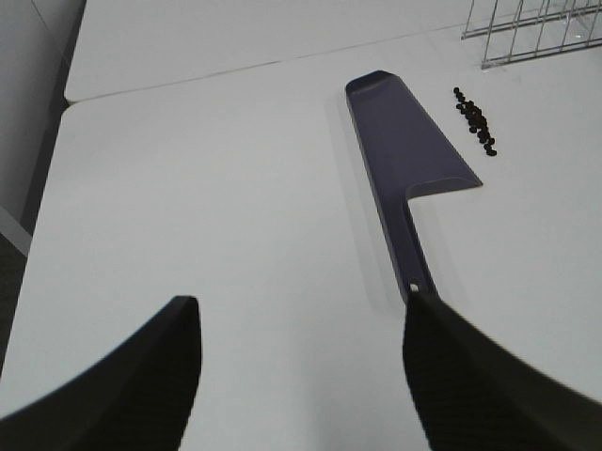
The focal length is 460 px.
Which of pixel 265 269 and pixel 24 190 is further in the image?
pixel 24 190

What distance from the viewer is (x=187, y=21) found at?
756 millimetres

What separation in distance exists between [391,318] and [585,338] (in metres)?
0.155

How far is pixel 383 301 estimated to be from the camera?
42.2 centimetres

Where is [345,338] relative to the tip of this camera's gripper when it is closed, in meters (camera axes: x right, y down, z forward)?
(0.040, 0.085, 0.284)

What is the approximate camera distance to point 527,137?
52.2cm

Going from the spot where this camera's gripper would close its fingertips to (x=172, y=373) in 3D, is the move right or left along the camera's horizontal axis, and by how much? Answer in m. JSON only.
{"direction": "left", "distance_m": 0.026}

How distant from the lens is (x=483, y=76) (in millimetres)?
593

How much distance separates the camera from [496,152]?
1.678ft

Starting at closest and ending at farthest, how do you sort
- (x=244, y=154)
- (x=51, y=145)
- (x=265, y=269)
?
(x=265, y=269) → (x=244, y=154) → (x=51, y=145)

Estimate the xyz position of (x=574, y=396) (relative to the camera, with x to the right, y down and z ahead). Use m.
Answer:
(0.043, 0.030, 0.073)

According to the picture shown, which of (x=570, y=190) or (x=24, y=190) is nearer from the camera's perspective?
(x=570, y=190)

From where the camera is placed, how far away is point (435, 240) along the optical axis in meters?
0.455

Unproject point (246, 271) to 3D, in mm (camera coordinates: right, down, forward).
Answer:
(-52, 65, 457)

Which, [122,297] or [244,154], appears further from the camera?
[244,154]

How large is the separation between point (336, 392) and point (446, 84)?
0.404 metres

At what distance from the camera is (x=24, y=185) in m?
0.617

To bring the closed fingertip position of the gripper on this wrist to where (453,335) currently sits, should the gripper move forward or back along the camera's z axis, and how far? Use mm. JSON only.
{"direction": "back", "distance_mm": 27}

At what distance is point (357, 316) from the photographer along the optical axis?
41.6cm

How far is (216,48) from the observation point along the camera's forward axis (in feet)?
2.293

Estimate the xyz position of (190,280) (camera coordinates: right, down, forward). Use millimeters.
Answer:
(-107, 74, 458)

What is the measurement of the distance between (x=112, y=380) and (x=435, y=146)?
49.4 centimetres

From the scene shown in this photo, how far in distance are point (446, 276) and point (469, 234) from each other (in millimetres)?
55

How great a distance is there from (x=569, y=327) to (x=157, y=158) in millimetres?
463

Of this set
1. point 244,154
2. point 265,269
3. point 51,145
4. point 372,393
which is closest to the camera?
point 372,393

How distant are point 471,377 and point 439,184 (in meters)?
0.432

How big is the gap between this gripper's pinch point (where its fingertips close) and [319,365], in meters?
0.293
